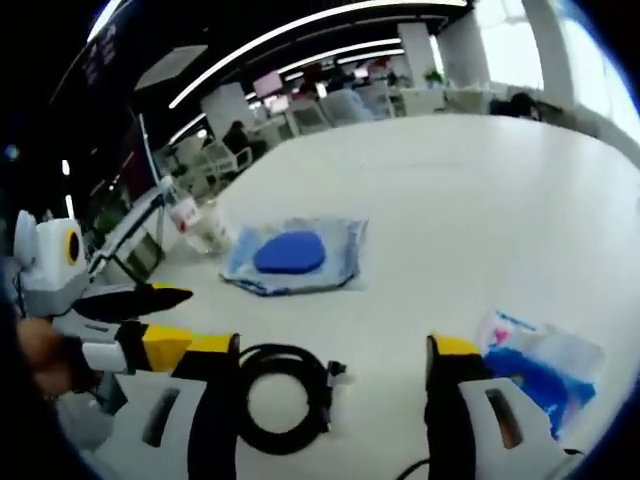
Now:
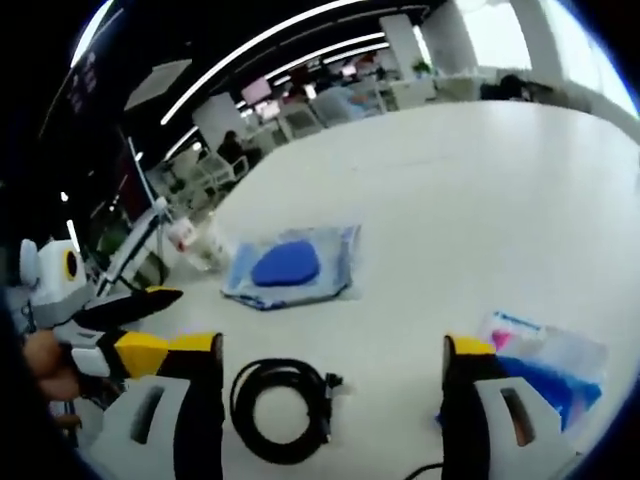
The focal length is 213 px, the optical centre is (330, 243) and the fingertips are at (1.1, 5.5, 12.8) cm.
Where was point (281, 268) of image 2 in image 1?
[285, 256]
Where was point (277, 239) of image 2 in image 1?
[281, 228]
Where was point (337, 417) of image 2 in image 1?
[337, 406]
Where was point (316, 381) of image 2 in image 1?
[318, 369]
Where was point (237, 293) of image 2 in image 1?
[238, 278]
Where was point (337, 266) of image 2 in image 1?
[344, 256]
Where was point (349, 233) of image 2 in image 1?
[356, 226]
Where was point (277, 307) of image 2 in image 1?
[280, 294]
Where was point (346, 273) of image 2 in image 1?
[353, 264]
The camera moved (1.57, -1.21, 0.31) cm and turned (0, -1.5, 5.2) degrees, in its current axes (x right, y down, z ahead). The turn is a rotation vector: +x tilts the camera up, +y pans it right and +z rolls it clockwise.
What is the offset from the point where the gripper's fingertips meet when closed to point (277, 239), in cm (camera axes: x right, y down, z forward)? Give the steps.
Match in image 1: (281, 228)
Lens distortion: small
With the camera's turn undone = (281, 228) rotated by (0, 1.5, -5.2) degrees = (286, 232)
Parallax in x = 286 - 277 = 9 px, too small to triangulate
Estimated depth ≈ 33.7 cm
Right of the camera = (x - centre x) × depth / focal length = (277 - 330) × 33.7 / 213 = -8.4 cm
Down from the camera = (y - centre y) × depth / focal length = (239 - 243) × 33.7 / 213 = -0.6 cm
Offset = (right, down, depth) - fingertips = (-8.4, -0.6, 33.7) - (1.1, 5.5, 12.8) = (-9.5, -6.1, 20.9) cm
Between the fingers? no
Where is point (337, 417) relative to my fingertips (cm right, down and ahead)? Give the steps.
Match in image 1: (337, 406)
Lens distortion: too large to triangulate
Estimated depth ≈ 13.3 cm
Right of the camera ≈ 0.6 cm
Down from the camera ≈ 14.5 cm
Offset = (right, down, depth) - fingertips = (0.6, 14.5, 13.3) - (1.1, 5.5, 12.8) = (-0.5, 9.0, 0.5) cm
Between the fingers? no
